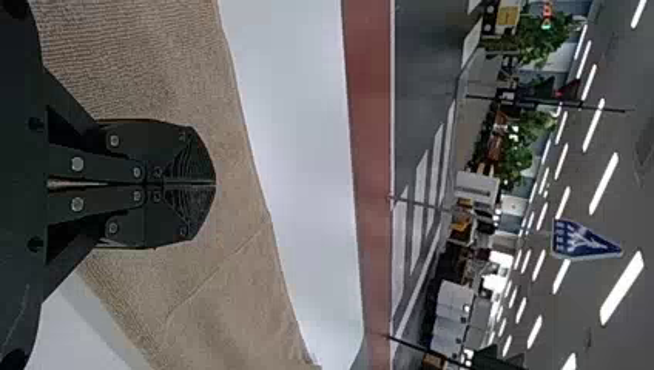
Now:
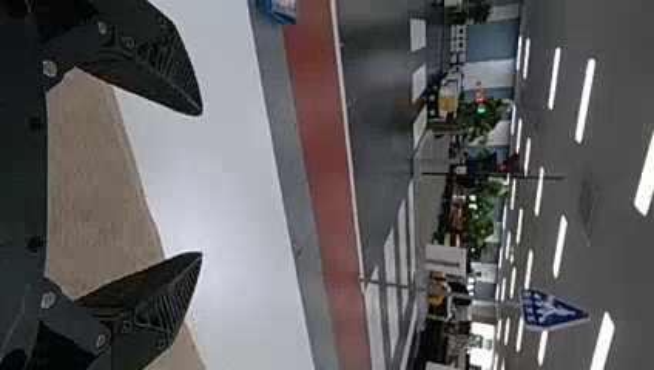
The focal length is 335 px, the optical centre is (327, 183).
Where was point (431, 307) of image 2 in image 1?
[453, 232]
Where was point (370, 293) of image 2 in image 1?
[398, 211]
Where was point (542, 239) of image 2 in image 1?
[584, 176]
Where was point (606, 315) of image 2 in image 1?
[638, 254]
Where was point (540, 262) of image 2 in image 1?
[577, 199]
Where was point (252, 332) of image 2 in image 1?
[308, 199]
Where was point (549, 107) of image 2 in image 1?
[632, 25]
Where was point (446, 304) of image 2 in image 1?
[470, 230]
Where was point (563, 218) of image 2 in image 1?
[615, 155]
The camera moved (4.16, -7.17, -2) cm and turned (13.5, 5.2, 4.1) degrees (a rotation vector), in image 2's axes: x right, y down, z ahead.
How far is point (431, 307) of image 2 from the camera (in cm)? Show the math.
Same point in image 1: (453, 232)
Lens distortion: small
Without the rotation = (453, 232) rotated by (-13.5, -5.2, -4.1) degrees = (432, 306)
Disparity in x = 432 - 431 = 1 px, too small to triangulate
Estimated depth ≈ 862.5 cm
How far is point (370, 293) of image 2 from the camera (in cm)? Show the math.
Same point in image 1: (398, 211)
Lens distortion: small
Without the rotation = (398, 211) rotated by (-13.5, -5.2, -4.1) degrees = (374, 288)
Disparity in y = 288 - 293 = -5 px, too small to triangulate
Estimated depth ≈ 411.9 cm
